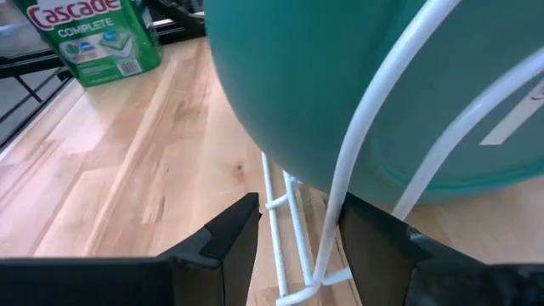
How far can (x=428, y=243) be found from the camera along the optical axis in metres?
0.064

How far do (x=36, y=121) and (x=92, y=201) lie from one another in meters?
0.246

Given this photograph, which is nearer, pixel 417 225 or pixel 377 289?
pixel 377 289

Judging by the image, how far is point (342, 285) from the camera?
0.534 feet

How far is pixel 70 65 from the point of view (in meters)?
0.426

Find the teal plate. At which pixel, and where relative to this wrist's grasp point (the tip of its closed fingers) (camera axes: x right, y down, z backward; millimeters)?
[341,76], offset (10, -42, 27)

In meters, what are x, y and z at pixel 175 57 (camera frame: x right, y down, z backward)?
(-0.173, -0.172, -0.483)

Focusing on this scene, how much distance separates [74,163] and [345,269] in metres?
0.306

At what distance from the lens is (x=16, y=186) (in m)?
0.291

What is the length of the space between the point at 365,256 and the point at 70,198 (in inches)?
11.26

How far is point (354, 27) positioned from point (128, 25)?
17.39 inches

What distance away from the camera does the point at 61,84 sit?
1.582 feet

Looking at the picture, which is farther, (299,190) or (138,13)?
(138,13)

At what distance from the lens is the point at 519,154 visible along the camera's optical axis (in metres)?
0.130

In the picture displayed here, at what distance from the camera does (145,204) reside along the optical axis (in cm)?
23.9

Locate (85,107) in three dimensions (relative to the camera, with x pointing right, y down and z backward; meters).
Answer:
(-0.278, -0.070, -0.402)

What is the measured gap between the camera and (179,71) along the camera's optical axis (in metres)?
0.434
